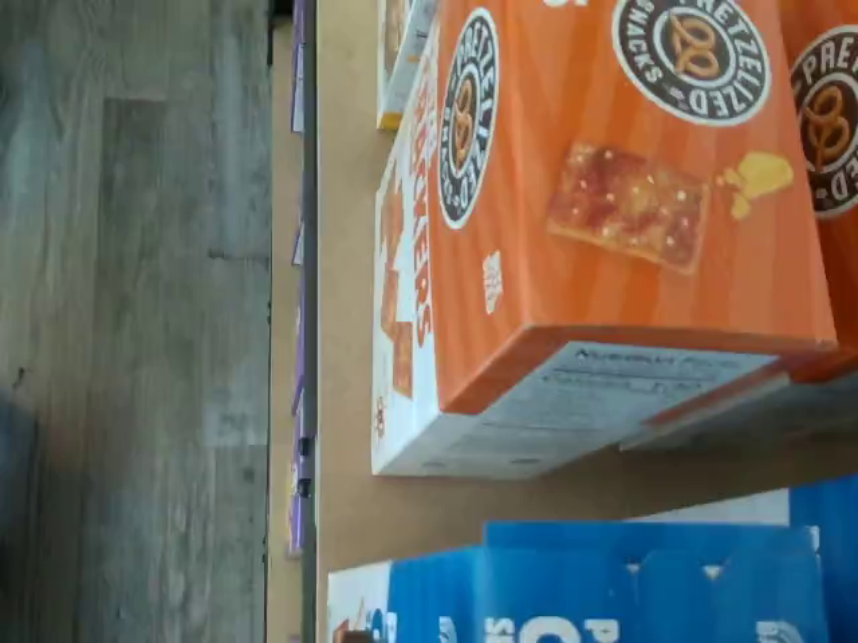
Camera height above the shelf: 355 mm.
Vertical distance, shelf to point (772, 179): 210 mm.
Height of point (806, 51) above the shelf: 163 mm.
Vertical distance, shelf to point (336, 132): 0 mm.
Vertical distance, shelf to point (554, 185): 210 mm.
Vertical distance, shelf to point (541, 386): 167 mm.
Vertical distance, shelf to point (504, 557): 213 mm.
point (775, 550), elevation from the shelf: 212 mm.
